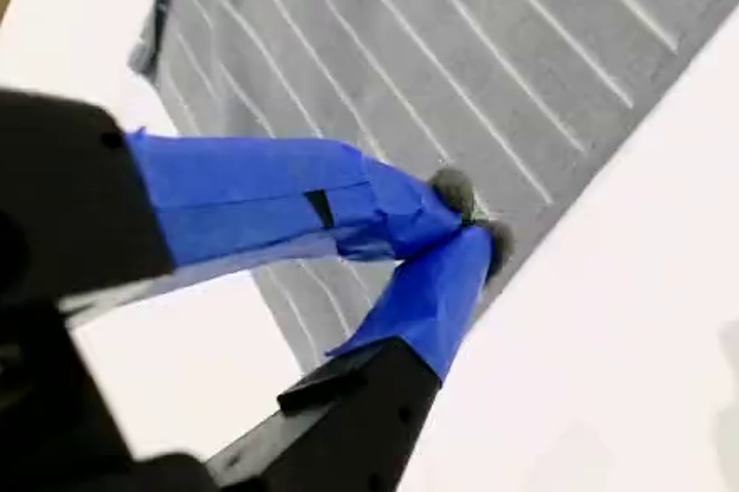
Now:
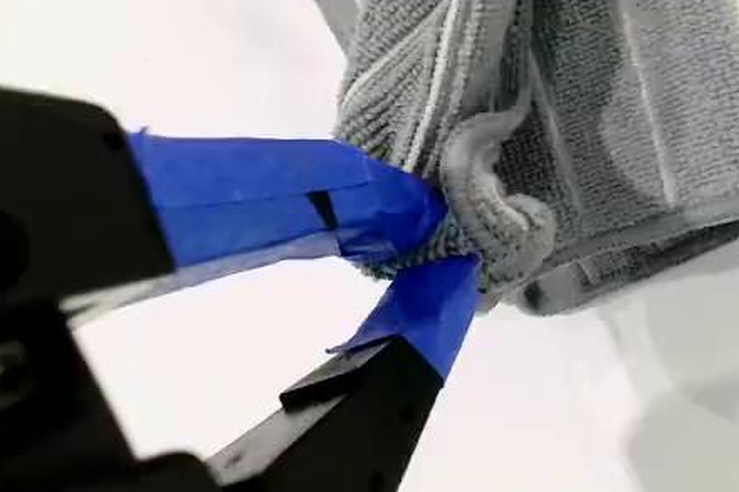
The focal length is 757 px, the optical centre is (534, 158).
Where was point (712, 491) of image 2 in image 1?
out of view
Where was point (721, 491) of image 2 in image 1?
out of view
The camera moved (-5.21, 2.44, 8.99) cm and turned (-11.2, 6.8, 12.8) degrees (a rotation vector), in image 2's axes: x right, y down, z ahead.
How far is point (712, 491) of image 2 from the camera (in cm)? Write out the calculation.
In image 1: out of view, so can't triangulate
Estimated depth ≈ 19.5 cm
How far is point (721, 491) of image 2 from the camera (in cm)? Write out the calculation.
In image 1: out of view, so can't triangulate
Estimated depth ≈ 19.4 cm
